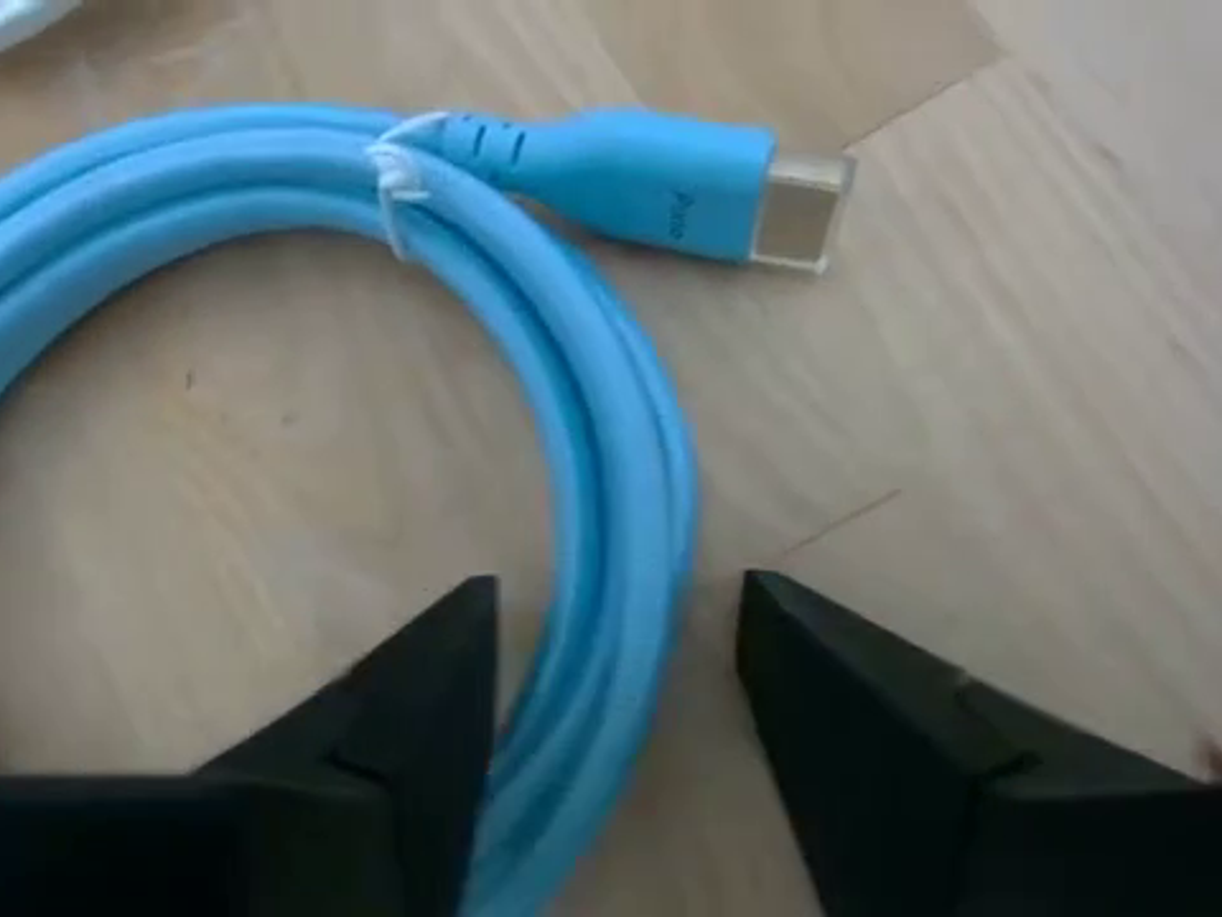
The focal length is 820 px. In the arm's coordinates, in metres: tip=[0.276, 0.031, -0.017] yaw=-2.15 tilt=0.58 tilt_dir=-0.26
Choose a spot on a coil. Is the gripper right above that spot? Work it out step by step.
Coil: pixel (609, 635)
Going straight down, the gripper lands at: (618, 604)
Offset right in the picture ≈ 0.001 m
Offset up in the picture ≈ -0.004 m
Picture right, in the arm's axes = (cos(yaw), sin(yaw)) = (cos(-2.15), sin(-2.15)) = (-0.547, -0.837)
Picture up, in the arm's axes = (-sin(yaw), cos(yaw)) = (0.837, -0.547)
Move = offset right × picture right + offset up × picture up = 0.001 × (-0.547, -0.837) + (-0.004) × (0.837, -0.547) = (-0.004, 0.001) m
New position = tip + move = (0.276, 0.031) + (-0.004, 0.001) = (0.272, 0.032) m
Length of the move = √((-0.004)² + 0.001²) = 0.004 m
Lined up (within 0.02 m)? 0.004 < 0.02, so yes
